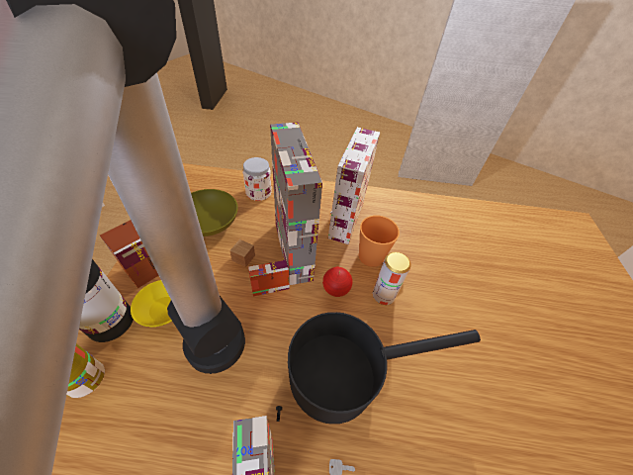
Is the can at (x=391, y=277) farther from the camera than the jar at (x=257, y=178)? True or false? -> False.
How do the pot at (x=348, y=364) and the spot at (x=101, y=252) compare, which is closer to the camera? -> The pot at (x=348, y=364).
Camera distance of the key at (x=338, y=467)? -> 505 millimeters.
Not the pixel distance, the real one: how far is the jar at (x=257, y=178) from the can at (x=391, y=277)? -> 449 millimeters.
